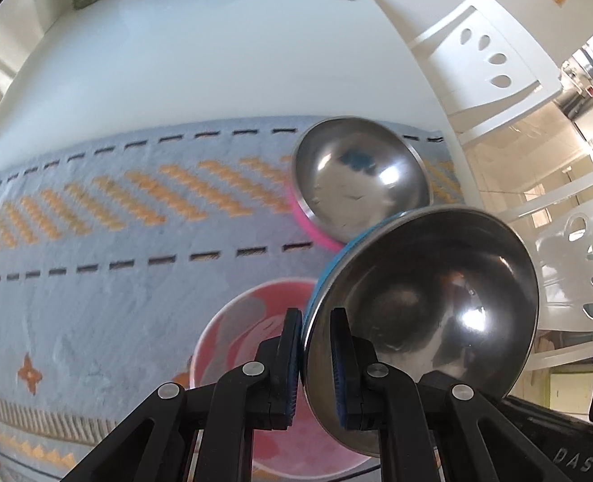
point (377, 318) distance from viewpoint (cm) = 14.1
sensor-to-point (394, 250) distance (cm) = 13.8
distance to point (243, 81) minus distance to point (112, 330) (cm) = 9.7
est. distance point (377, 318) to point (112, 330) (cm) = 21.1
